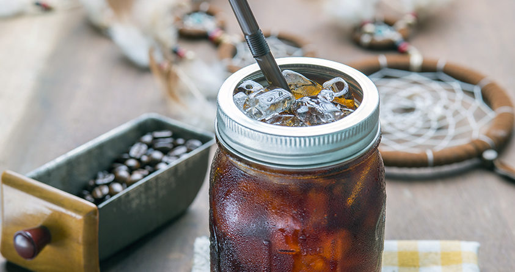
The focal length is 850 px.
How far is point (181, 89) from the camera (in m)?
0.61
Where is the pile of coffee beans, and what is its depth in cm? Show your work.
Position in the image: (138, 164)
Edges: (82, 197), (195, 139)
Apparent size = sqrt((195 - 82)**2 + (197 - 139)**2) = 127 px
Real size ~ 7.3 cm
Depth = focal length * real size / apparent size = 850 * 7.3 / 127 = 48.9 cm
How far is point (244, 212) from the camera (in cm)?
36.9
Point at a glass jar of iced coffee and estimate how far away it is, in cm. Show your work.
Position in the image: (297, 173)
Edges: (290, 270), (306, 59)
Apparent size = sqrt((306 - 290)**2 + (270 - 59)**2) = 212 px
Real size ~ 9.1 cm
Depth = focal length * real size / apparent size = 850 * 9.1 / 212 = 36.5 cm
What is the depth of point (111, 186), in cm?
46.4
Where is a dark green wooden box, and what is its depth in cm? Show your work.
Position in the image: (144, 192)
Edges: (29, 176), (206, 169)
Apparent size = sqrt((206 - 29)**2 + (176 - 169)**2) = 177 px
Real size ~ 9.8 cm
Depth = focal length * real size / apparent size = 850 * 9.8 / 177 = 47.1 cm
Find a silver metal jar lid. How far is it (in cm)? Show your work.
Position in the image: (299, 138)
Edges: (215, 127), (377, 117)
Apparent size = sqrt((377 - 215)**2 + (127 - 117)**2) = 162 px
Real size ~ 6.8 cm
Depth = focal length * real size / apparent size = 850 * 6.8 / 162 = 35.7 cm
